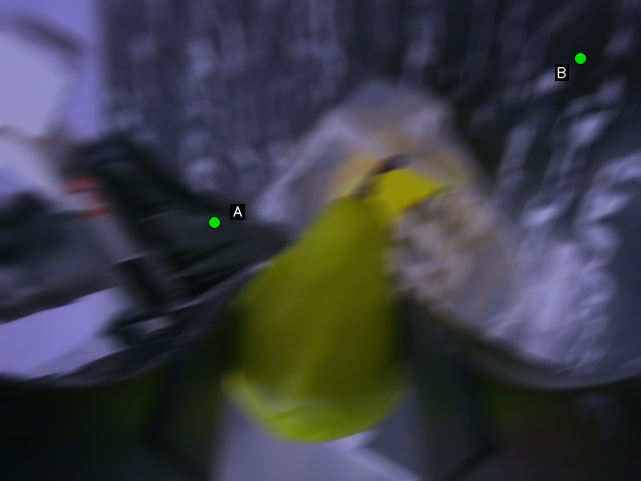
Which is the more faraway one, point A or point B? point B
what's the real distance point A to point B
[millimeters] 300
